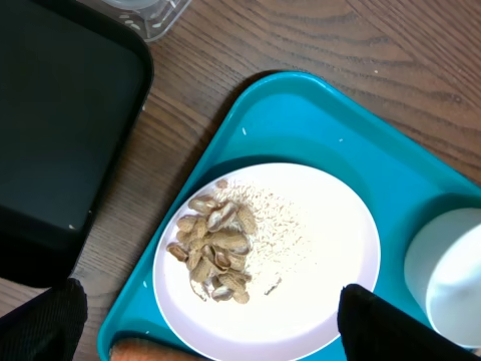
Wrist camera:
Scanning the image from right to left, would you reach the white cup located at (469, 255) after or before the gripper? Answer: before
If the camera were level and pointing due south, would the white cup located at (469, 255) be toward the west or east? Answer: west
